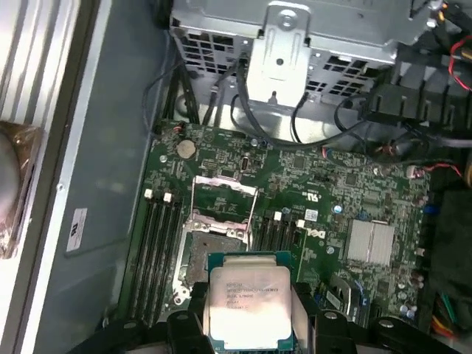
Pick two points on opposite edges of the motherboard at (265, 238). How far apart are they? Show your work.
Physical span ≈ 30.2 cm
Endpoints: (135, 219), (415, 261)
Apparent span = √((415 − 135)² + (261 − 219)²) = 283 px
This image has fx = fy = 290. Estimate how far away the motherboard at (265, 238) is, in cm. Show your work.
Distance from the camera = focal length × physical span / apparent span = 290 × 30.2 / 283 = 30.9 cm
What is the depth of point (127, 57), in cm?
23.0
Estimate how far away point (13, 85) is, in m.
0.35
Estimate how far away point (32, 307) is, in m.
0.17
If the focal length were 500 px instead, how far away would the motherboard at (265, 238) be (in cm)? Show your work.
Distance from the camera = focal length × physical span / apparent span = 500 × 30.2 / 283 = 53.4 cm
